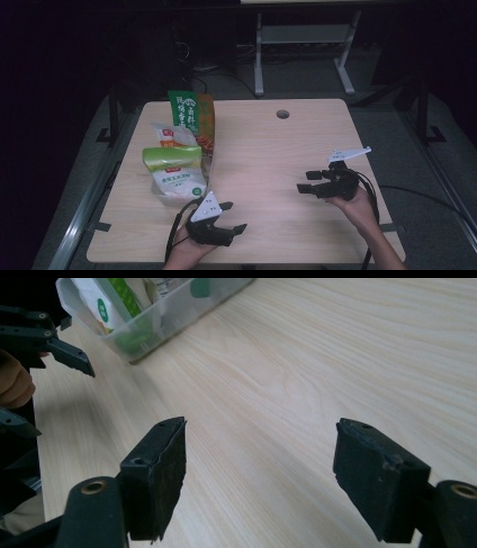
[request] Tell me if the surface at (323, 421) is farther away than the surface at (152, 483). Write 1 for yes and 0 for no.
[reply] 1
[request] Tell me if the surface at (54, 442) is farther away than the surface at (162, 469). Write 1 for yes and 0 for no.
[reply] 1
[request] Tell me if the surface at (404, 493) is farther away than the surface at (241, 412). Write 1 for yes and 0 for no.
[reply] 0
[request] how far away is the surface at (323, 421) from the surface at (152, 483)
(Unit: inches) Just the number.
[reply] 6.2
